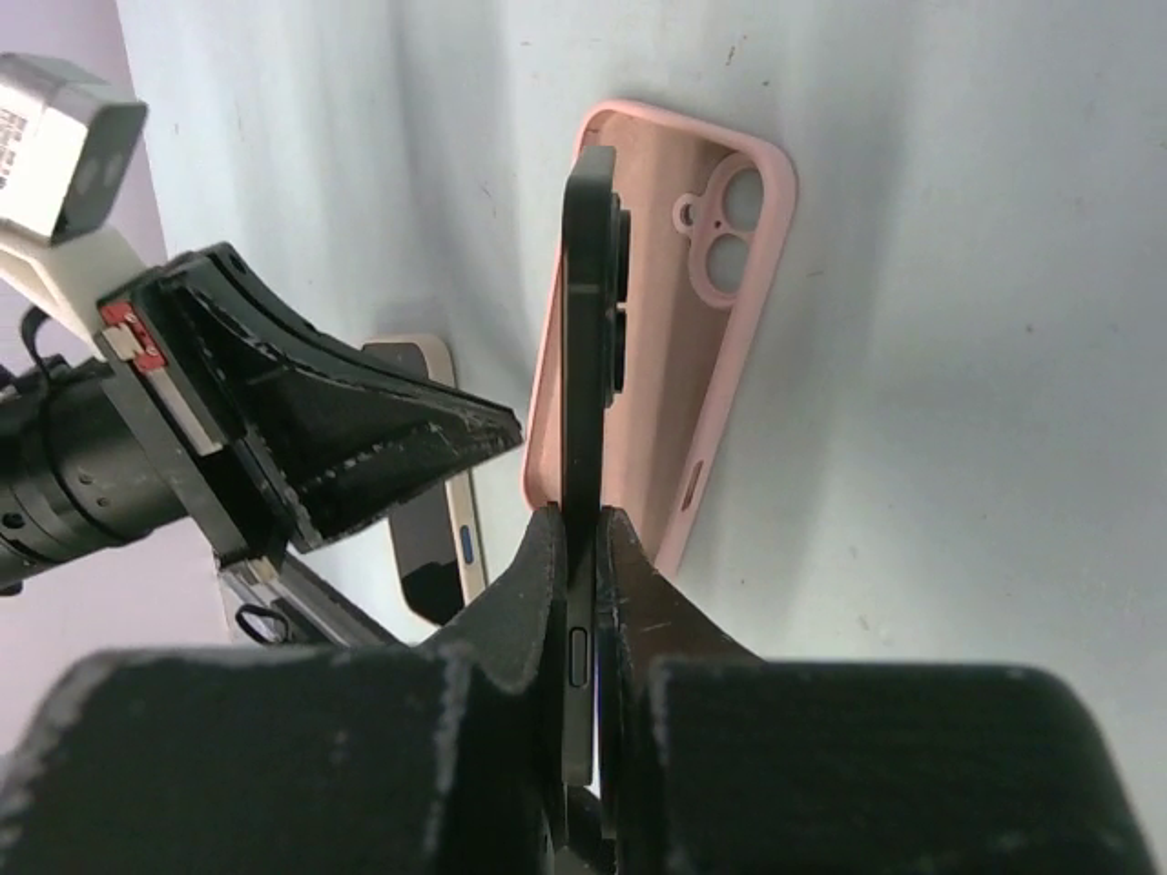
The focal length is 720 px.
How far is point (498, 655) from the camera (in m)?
0.08
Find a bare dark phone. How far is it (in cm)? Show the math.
Pixel: (593, 272)
Endpoints: (578, 785), (597, 147)
Apparent size = √((597 − 578)² + (785 − 147)²) = 638 px
Physical size ≈ 10.9 cm
Distance = focal length × physical size ÷ apparent size = 720 × 10.9 ÷ 638 = 12.3 cm
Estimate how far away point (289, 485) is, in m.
0.23
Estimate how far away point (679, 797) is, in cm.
3.1
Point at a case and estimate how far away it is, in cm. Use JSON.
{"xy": [679, 164], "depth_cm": 20.1}
